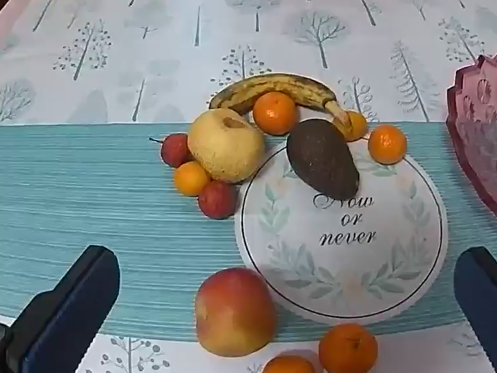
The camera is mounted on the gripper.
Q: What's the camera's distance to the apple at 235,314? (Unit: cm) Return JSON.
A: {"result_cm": 25.0}
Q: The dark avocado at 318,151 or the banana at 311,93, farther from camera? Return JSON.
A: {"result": "banana"}
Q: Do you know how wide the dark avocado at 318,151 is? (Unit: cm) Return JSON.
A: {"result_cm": 5.3}
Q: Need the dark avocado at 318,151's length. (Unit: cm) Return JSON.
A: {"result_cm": 8.0}
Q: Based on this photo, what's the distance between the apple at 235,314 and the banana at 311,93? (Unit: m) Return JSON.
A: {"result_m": 0.246}
